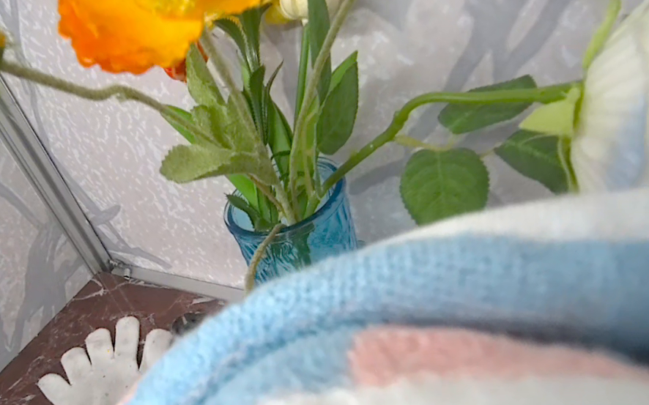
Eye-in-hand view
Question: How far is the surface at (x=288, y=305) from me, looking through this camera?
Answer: 2.5 in

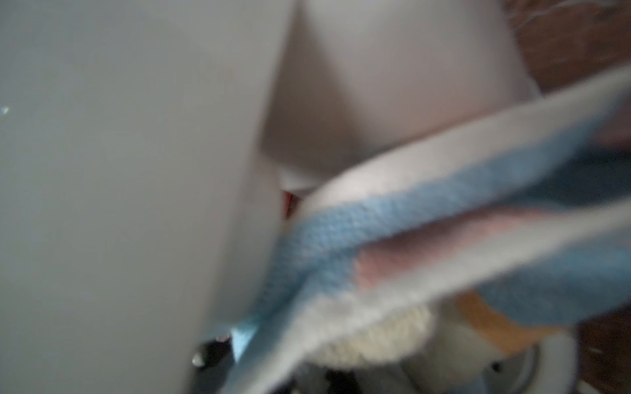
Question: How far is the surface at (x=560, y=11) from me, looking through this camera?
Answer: 5.6 in

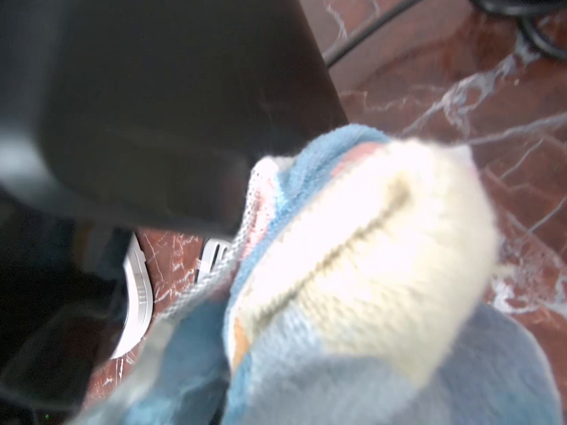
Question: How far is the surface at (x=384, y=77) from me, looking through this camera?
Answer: 8.0 in

